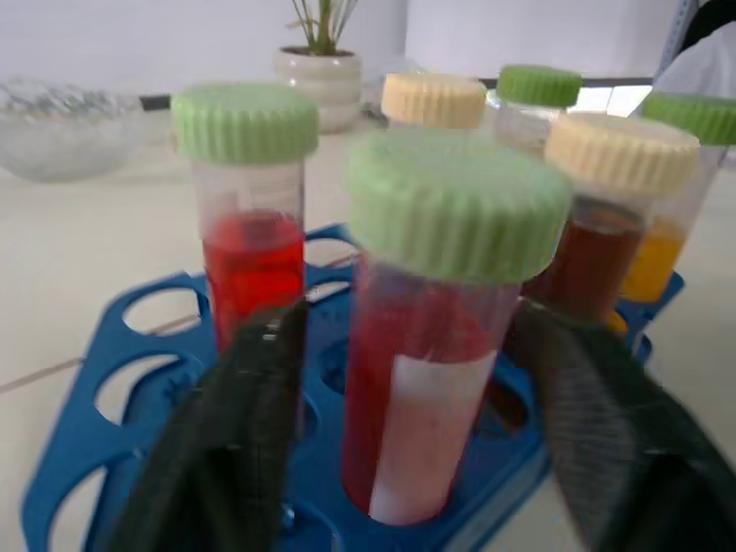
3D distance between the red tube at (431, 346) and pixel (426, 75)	11.9 cm
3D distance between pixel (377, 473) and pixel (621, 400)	4.8 cm
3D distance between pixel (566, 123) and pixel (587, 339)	6.4 cm
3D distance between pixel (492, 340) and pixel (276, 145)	6.4 cm
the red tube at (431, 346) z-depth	7.3 cm
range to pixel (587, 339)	7.7 cm
